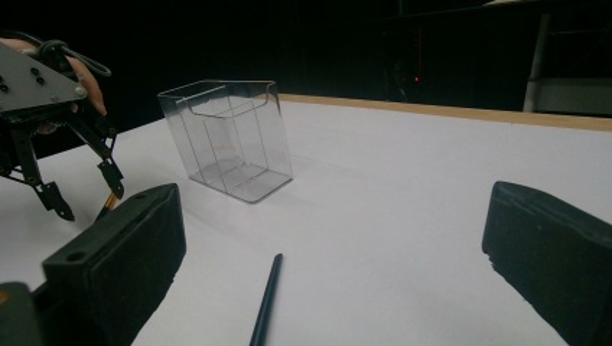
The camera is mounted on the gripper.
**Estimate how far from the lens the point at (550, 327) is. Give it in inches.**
6.1

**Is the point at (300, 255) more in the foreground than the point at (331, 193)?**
yes

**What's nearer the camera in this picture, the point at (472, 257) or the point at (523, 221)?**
point at (523, 221)

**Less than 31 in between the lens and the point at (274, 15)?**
no

